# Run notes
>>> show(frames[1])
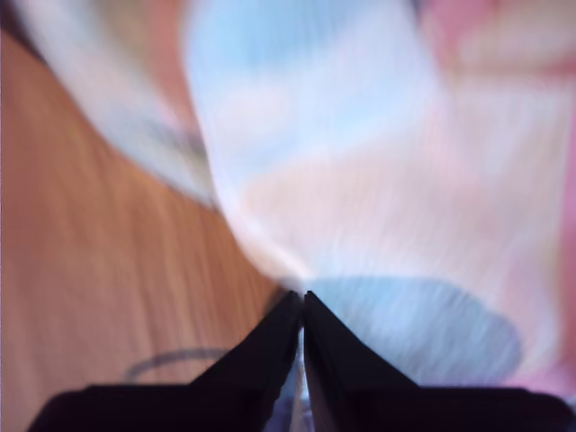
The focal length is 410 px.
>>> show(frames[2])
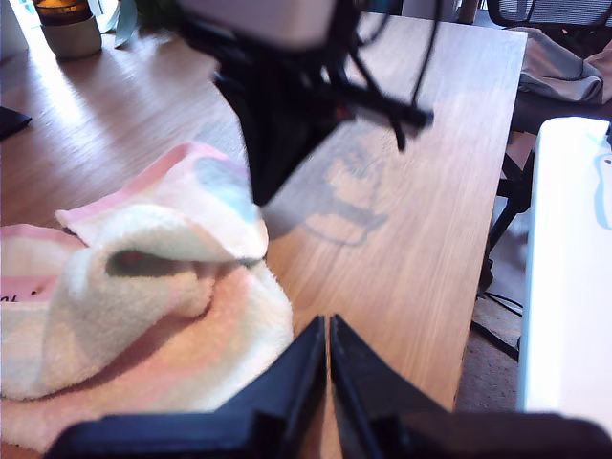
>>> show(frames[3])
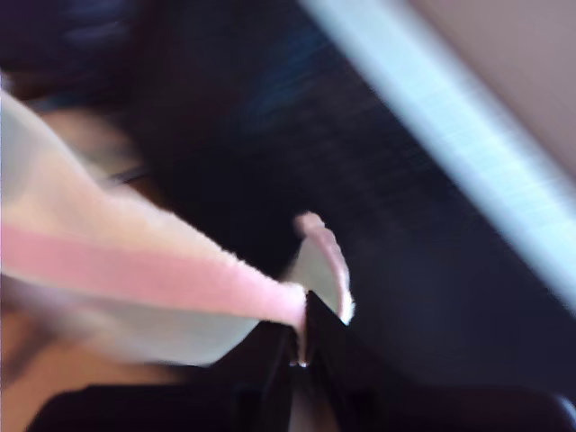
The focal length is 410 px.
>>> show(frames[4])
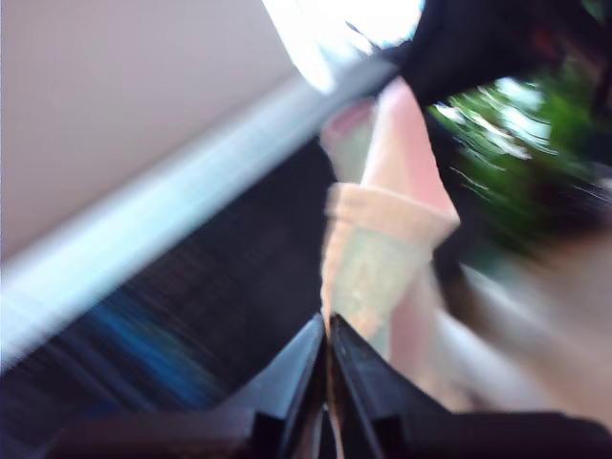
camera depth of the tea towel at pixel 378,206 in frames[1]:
15.7 cm.
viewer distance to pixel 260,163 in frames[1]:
15.3 cm.
